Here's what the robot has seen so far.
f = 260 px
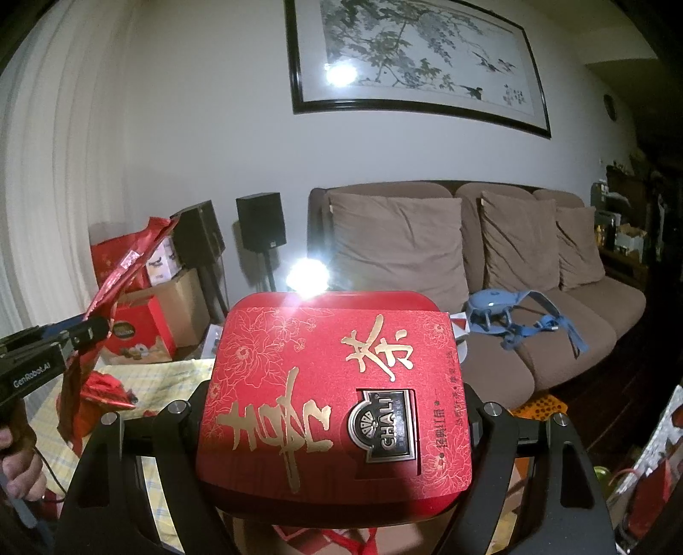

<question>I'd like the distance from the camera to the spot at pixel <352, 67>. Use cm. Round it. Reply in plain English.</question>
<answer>The depth of the spot at pixel <352, 67> is 94 centimeters.</answer>
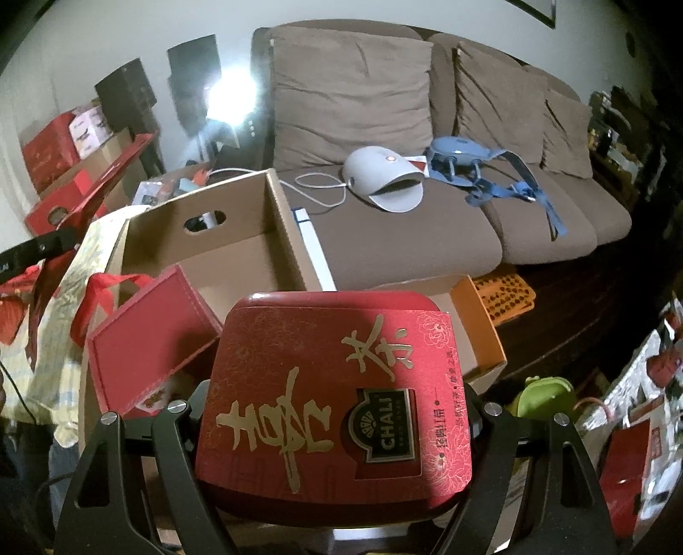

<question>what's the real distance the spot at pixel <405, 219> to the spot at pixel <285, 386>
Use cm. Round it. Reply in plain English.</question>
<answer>The straight-line distance between the spot at pixel <405, 219> and the spot at pixel <285, 386> is 57 centimeters.</answer>
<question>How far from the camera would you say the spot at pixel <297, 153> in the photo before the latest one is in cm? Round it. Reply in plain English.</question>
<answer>Seen from the camera, the spot at pixel <297, 153> in the photo before the latest one lies at a depth of 107 centimeters.</answer>
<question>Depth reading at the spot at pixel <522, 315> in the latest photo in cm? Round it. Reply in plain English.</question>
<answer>The scene depth at the spot at pixel <522, 315> in the latest photo is 81 centimeters.</answer>
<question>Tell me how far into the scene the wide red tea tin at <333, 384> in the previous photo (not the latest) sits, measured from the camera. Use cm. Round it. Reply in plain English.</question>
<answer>The wide red tea tin at <333, 384> in the previous photo (not the latest) is at a depth of 7 centimeters.</answer>
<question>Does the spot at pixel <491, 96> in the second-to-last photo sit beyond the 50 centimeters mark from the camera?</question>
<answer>yep</answer>
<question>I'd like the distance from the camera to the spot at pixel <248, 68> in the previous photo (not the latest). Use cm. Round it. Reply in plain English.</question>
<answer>Relative to the camera, the spot at pixel <248, 68> in the previous photo (not the latest) sits at a depth of 88 centimeters.</answer>
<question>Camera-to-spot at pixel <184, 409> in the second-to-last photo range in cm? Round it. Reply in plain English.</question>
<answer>In camera coordinates, the spot at pixel <184, 409> in the second-to-last photo has a depth of 7 centimeters.</answer>
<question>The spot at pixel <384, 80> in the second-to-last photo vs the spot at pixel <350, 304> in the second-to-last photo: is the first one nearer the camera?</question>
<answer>nope</answer>
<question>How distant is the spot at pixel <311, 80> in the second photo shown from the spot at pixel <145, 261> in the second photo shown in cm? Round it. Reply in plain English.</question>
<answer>Measured point to point, the spot at pixel <145, 261> in the second photo shown and the spot at pixel <311, 80> in the second photo shown are 67 centimeters apart.</answer>
